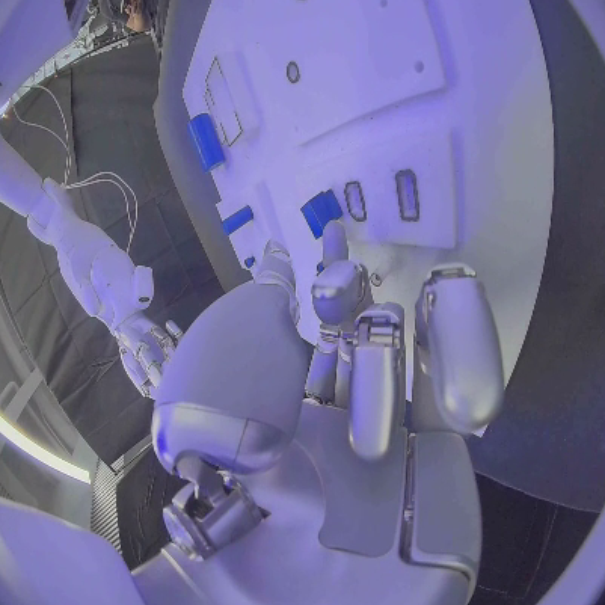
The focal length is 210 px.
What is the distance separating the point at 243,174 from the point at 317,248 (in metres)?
0.12

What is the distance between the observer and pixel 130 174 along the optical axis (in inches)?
27.67

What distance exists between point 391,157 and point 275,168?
0.391ft

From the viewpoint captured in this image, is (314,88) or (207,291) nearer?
(314,88)

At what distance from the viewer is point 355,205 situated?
12.8 cm

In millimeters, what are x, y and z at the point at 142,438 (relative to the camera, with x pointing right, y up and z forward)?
(-987, -698, 937)

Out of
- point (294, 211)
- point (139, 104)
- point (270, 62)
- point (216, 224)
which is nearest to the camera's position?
point (270, 62)

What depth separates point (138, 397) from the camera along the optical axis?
922 millimetres

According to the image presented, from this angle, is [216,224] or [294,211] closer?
[294,211]

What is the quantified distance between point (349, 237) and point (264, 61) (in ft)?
0.45

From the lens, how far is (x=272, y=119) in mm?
145

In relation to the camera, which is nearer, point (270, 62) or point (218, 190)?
point (270, 62)

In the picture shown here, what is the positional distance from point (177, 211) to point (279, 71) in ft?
3.42

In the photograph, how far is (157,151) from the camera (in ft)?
2.52

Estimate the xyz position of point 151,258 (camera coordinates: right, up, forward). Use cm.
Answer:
(-75.2, 16.5, 83.8)

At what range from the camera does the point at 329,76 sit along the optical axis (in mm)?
89

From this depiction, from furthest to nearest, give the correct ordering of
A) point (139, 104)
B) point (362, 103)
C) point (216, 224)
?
point (139, 104) → point (216, 224) → point (362, 103)

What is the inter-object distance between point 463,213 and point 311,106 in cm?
10.7

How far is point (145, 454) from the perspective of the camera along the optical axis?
0.90 m

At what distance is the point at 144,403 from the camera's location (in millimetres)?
946

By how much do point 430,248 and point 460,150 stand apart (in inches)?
2.01

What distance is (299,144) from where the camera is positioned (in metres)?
0.13

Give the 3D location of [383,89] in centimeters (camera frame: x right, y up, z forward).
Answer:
(4.2, 8.5, 7.5)
